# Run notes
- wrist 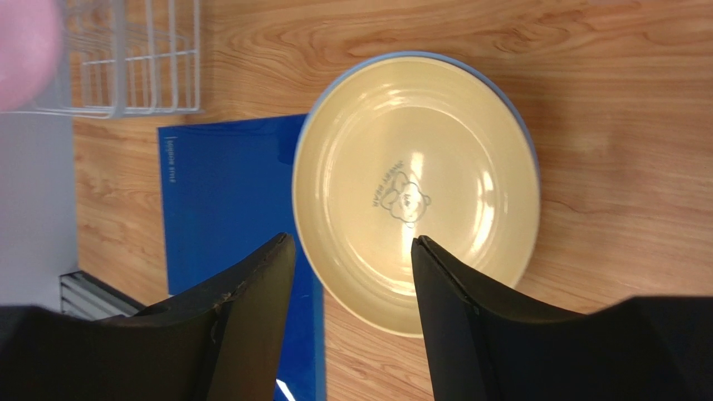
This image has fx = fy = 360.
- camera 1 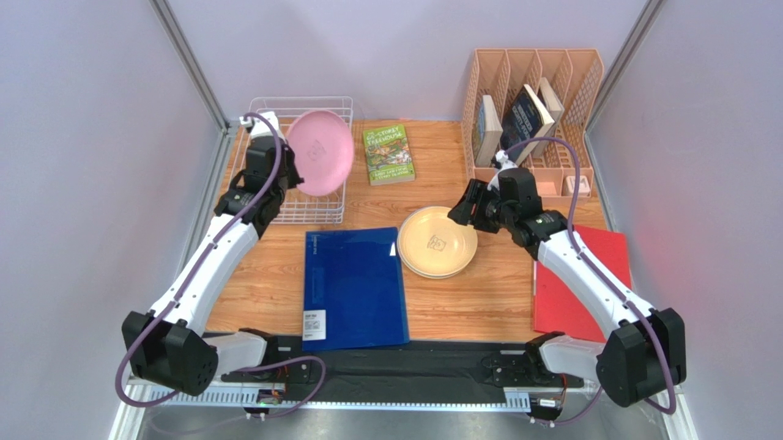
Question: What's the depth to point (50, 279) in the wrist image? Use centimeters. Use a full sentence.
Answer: Point (50, 279) in the wrist image sits 69.1 cm from the camera.

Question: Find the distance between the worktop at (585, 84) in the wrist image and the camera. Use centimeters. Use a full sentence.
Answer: Judging by eye, the worktop at (585, 84) in the wrist image is 23.0 cm from the camera.

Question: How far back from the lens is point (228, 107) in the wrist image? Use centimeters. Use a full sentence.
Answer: From where the picture was taken, point (228, 107) in the wrist image is about 40.7 cm away.

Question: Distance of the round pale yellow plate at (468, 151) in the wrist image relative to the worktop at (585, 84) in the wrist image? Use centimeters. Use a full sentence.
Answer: A string stretched from the worktop at (585, 84) in the wrist image to the round pale yellow plate at (468, 151) in the wrist image would measure 8.3 cm.

